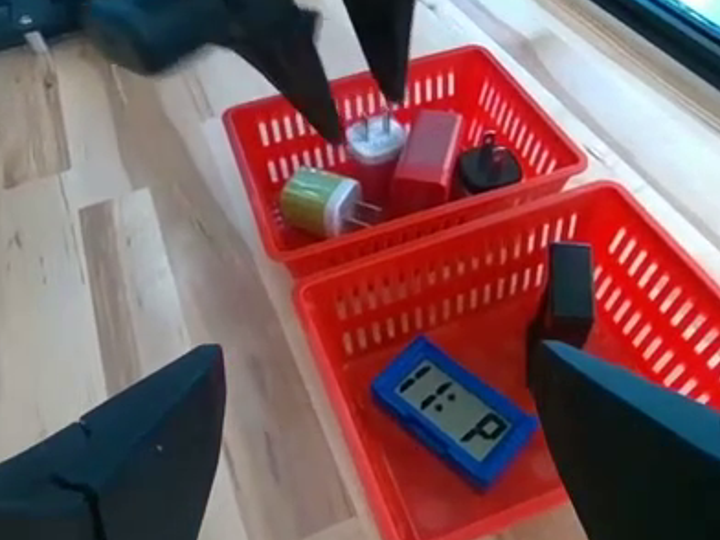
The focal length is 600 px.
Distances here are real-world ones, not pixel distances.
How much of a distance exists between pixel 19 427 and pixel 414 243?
20.0 centimetres

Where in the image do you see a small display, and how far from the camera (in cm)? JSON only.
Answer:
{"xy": [458, 405], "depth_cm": 25.1}

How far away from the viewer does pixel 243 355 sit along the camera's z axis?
11.31 inches

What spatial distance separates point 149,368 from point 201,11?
0.557 feet

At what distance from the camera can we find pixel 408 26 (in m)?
0.27

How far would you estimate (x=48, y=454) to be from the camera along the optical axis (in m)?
0.06

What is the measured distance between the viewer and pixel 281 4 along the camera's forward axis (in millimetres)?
214

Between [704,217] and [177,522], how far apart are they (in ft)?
1.09

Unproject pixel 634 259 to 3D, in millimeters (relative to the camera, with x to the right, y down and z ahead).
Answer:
(118, -5, 262)

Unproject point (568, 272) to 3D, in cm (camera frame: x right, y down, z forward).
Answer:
(7.9, 0.1, 22.8)

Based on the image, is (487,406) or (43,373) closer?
(487,406)

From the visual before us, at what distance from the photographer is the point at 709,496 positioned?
0.220ft

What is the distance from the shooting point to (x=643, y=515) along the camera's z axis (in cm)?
7.8

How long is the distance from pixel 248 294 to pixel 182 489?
0.753ft

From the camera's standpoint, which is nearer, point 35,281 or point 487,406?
point 487,406

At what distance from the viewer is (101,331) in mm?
299

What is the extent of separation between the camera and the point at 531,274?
11.31 inches

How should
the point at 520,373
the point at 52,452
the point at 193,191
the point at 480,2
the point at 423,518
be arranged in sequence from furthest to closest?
1. the point at 480,2
2. the point at 193,191
3. the point at 520,373
4. the point at 423,518
5. the point at 52,452
